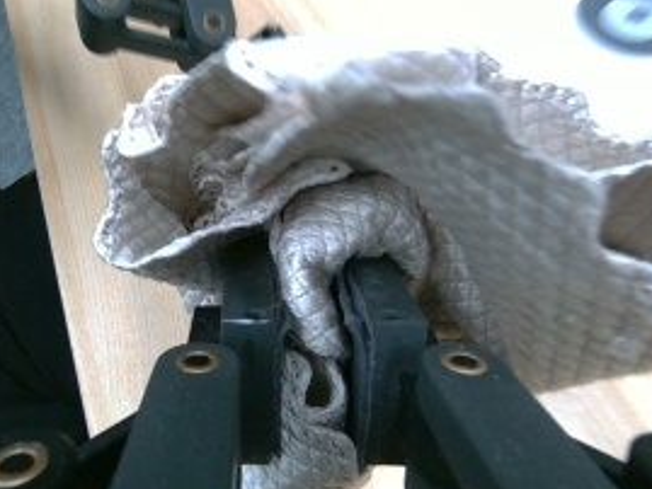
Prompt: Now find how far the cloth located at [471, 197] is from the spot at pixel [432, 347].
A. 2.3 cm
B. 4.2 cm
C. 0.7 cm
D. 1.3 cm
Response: A

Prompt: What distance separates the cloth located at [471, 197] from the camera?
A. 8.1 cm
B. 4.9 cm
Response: A

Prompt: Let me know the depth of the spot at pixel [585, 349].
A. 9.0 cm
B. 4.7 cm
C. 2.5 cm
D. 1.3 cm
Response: A

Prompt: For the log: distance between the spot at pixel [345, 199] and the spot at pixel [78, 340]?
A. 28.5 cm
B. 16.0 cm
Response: B

